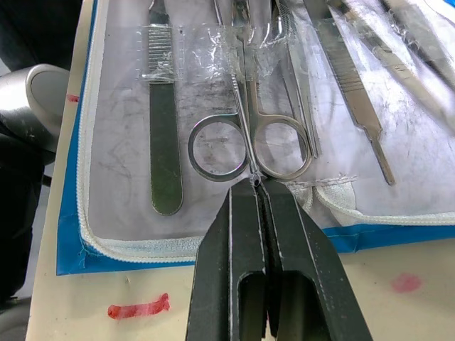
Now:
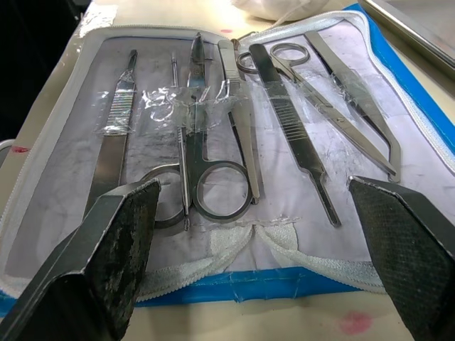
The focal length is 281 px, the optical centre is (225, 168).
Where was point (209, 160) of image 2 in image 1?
[264, 114]
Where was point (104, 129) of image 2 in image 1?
[149, 76]
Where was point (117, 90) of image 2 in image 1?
[150, 25]
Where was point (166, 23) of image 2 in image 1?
out of view
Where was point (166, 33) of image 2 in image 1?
out of view
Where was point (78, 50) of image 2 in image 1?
out of view
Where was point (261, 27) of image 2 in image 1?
out of view
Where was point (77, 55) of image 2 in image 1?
out of view
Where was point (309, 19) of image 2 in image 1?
out of view
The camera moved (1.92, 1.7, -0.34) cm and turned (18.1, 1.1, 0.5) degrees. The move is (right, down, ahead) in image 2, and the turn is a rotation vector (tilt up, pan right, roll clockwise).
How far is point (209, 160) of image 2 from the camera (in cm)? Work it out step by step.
Same point in image 1: (264, 114)
Lens distortion: small
Corrected for the turn = (264, 114) rotated by (-18.1, -1.1, -0.5) degrees = (258, 203)
Shift in x = 258 - 209 = 49 px
Pixels from centre = 258 - 225 = 33 px
Depth = (focal length · move right - pixels from centre · move ahead) / shift = (281 · 1.92 - 33 · (-0.34)) / 49 = (539.52 - (-11.22)) / 49 = 550.74 / 49 = 11.2 cm
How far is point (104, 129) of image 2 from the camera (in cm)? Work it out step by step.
Same point in image 1: (149, 76)
Lens distortion: small
Corrected for the turn = (149, 76) rotated by (-18.1, -1.1, -0.5) degrees = (147, 168)
Shift in x = 147 - 104 = 43 px
Pixels from centre = 147 - 225 = -78 px
Depth = (focal length · move right - pixels from centre · move ahead) / shift = (281 · 1.92 - (-78) · (-0.34)) / 43 = (539.52 - 26.52) / 43 = 513 / 43 = 11.9 cm
